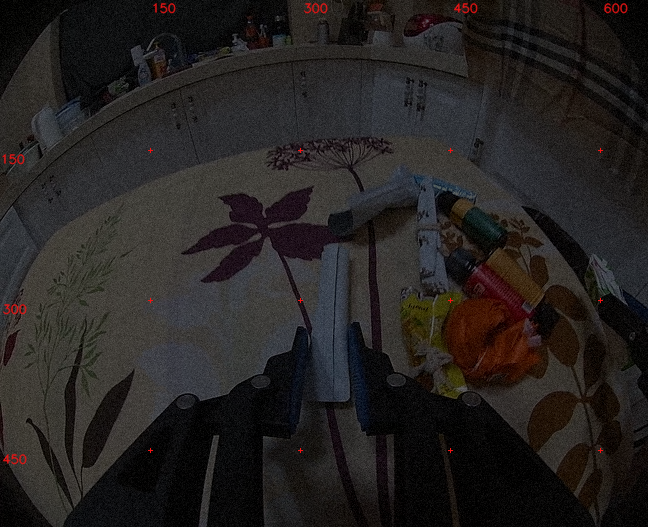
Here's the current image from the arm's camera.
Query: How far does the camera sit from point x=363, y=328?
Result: Approximately 136mm
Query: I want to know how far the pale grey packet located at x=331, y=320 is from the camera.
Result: Approximately 134mm
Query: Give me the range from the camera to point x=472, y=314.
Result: Approximately 102mm
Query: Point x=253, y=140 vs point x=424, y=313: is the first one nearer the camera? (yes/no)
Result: No
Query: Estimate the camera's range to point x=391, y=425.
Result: Approximately 65mm
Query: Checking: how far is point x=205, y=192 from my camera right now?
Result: Approximately 240mm
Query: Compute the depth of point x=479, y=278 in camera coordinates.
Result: Approximately 132mm
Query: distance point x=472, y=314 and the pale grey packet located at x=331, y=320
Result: Approximately 74mm
